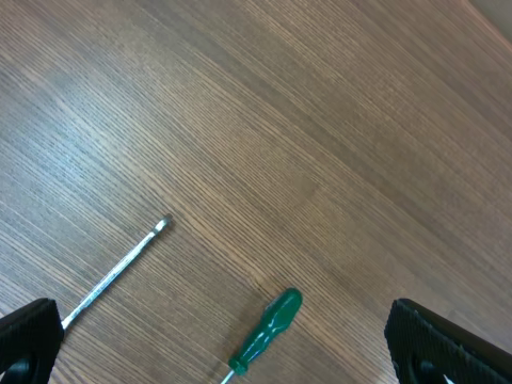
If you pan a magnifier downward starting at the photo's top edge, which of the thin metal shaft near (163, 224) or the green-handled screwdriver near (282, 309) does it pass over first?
the thin metal shaft
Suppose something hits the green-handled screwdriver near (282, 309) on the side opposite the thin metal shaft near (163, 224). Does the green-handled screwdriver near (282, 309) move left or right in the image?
left
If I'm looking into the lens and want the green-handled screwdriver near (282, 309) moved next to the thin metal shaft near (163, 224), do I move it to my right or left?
right
